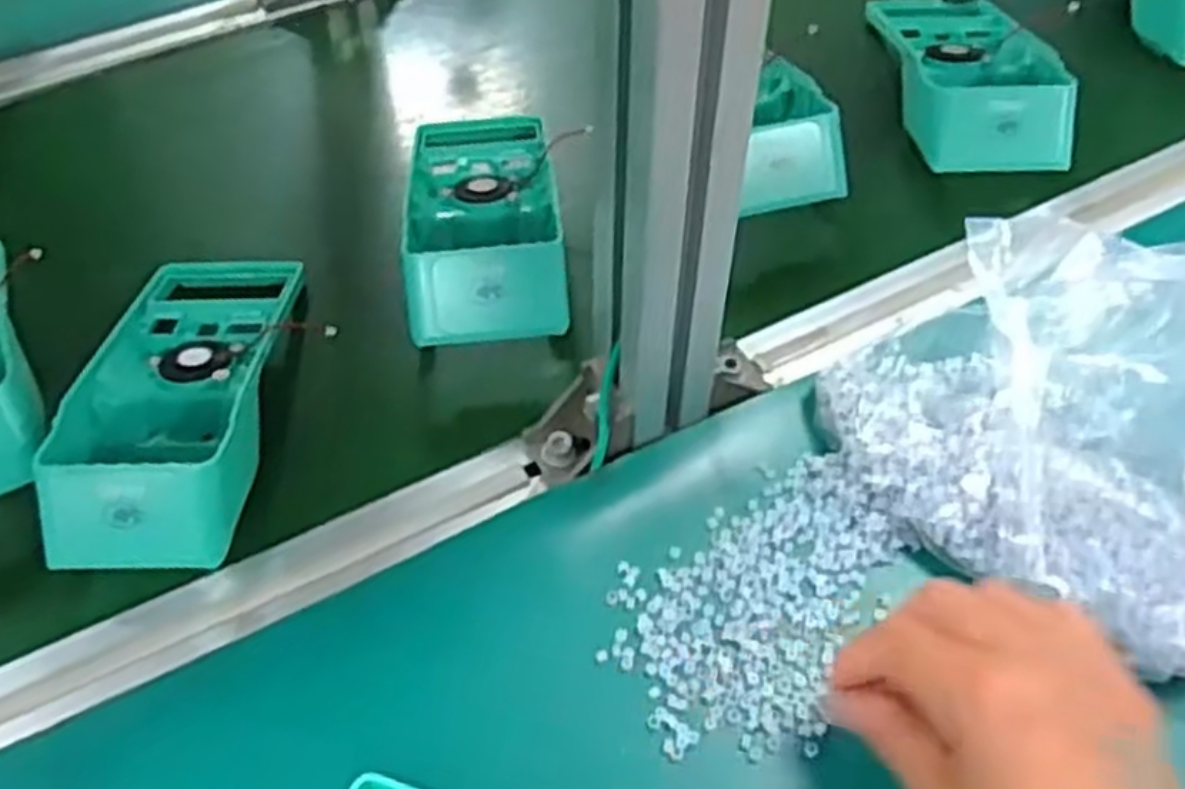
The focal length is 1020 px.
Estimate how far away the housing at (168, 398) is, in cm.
48.5
